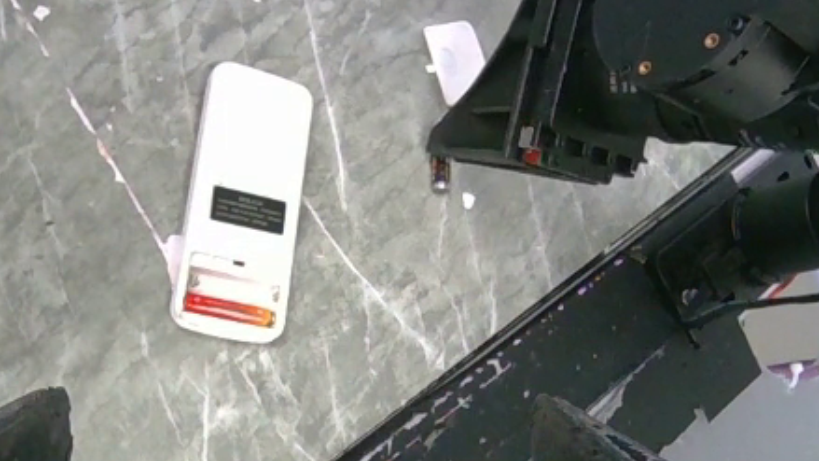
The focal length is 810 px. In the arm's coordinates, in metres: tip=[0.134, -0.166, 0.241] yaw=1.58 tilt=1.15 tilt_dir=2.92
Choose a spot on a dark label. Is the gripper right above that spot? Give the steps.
Dark label: pixel (241, 208)
Going straight down, the gripper lands at: (82, 452)
Offset right in the image ≈ 0.062 m
Offset up in the image ≈ 0.114 m
Image right, in the arm's axes = (cos(yaw), sin(yaw)) = (cos(1.58), sin(1.58)) = (-0.009, 1.000)
Image up, in the arm's axes = (-sin(yaw), cos(yaw)) = (-1.000, -0.009)
Move = offset right * image right + offset up * image up = 0.062 * (-0.009, 1.000) + 0.114 * (-1.000, -0.009) = (-0.115, 0.061) m
Target = tip + move = (0.134, -0.166) + (-0.115, 0.061) = (0.019, -0.105) m
Distance to move = sqrt((-0.115)^2 + 0.061^2) = 0.130 m
Lined up (within 0.02 m)? 0.130 >= 0.02, so no
